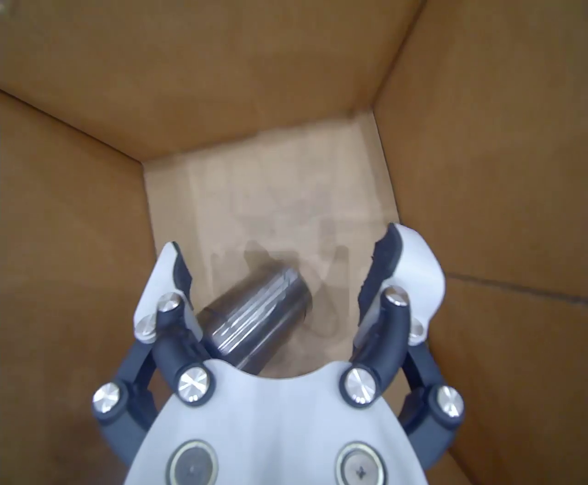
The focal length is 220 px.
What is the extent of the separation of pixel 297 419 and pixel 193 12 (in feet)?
0.475

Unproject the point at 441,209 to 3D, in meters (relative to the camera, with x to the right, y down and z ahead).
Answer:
(0.091, -0.014, 0.124)

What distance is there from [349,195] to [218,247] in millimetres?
120

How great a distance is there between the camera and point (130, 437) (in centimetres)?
5.3

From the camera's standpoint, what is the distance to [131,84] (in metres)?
0.113

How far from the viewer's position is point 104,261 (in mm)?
145

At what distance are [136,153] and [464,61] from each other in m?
0.224

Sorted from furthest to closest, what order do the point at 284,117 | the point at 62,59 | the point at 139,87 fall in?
the point at 284,117, the point at 139,87, the point at 62,59

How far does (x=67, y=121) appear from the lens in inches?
4.95

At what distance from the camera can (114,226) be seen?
0.520 ft

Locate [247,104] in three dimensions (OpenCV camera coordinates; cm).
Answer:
(-2.6, -8.7, 14.8)

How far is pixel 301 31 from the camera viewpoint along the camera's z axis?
101 millimetres

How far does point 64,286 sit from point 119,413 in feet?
0.323

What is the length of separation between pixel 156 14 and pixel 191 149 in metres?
0.118

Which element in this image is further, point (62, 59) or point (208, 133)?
point (208, 133)

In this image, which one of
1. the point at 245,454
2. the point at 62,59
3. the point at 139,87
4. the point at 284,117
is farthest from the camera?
the point at 284,117

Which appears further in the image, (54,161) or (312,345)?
(312,345)

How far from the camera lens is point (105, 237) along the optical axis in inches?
5.89

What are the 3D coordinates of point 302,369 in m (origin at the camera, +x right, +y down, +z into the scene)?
(0.014, 0.115, 0.181)

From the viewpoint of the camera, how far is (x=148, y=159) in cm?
19.5

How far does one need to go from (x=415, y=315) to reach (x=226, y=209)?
0.526ft

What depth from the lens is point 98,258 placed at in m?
0.142

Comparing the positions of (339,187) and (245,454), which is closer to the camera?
(245,454)
